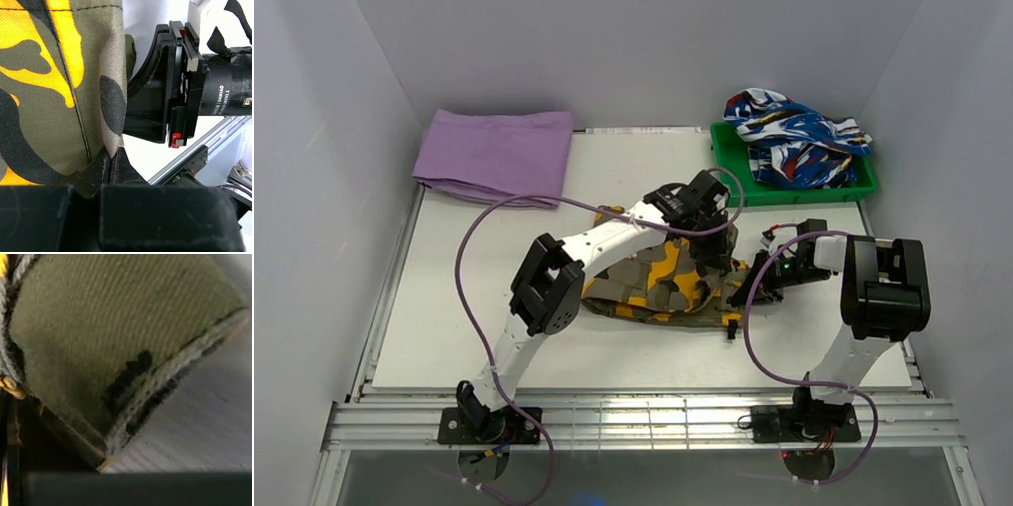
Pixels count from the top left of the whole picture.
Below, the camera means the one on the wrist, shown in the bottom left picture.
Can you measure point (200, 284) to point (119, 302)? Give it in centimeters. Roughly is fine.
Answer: About 1 cm.
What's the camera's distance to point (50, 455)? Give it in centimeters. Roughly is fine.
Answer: 9 cm from the camera.
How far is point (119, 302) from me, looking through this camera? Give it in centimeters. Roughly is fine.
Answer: Somewhere near 6 cm.
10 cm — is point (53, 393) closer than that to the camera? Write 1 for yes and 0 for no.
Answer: 1
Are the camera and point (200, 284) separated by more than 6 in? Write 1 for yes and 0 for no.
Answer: 0
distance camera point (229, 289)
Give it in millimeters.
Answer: Maybe 65 mm.
